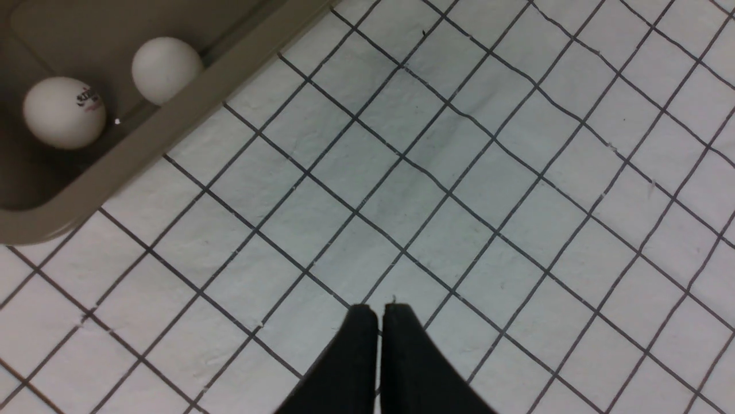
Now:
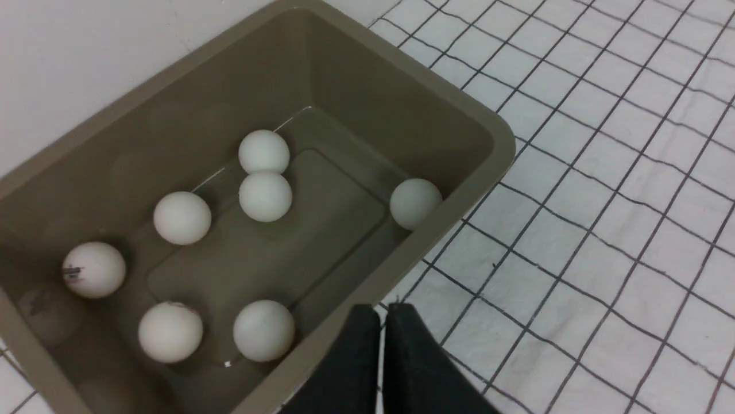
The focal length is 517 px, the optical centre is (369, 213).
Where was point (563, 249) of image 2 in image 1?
[499, 19]
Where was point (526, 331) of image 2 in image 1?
[447, 105]
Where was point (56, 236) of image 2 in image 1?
out of view
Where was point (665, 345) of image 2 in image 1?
[582, 125]
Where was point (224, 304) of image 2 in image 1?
[109, 56]
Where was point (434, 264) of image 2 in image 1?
[358, 27]
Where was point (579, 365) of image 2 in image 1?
[494, 142]
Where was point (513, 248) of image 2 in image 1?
[447, 15]
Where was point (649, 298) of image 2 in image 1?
[578, 78]
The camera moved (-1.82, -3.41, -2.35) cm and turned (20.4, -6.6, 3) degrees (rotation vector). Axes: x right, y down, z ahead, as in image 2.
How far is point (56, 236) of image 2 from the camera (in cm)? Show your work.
Same point in image 1: out of view, so can't triangulate
Depth ≈ 35.1 cm
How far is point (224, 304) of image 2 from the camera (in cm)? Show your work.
Same point in image 1: (109, 56)
Lens distortion: small
Without the rotation = (109, 56) rotated by (-20.4, 6.6, -3) degrees = (185, 259)
Parallax in y = 259 - 304 = -45 px
Pixels from centre = 259 - 213 = 46 px
Depth = (focal length · move down - pixels from centre · move ahead) / parallax = (517 · (-3.41) - 46 · (-2.35)) / (-45) = (-1762.97 - (-108.1)) / (-45) = -1654.87 / (-45) = 36.8 cm
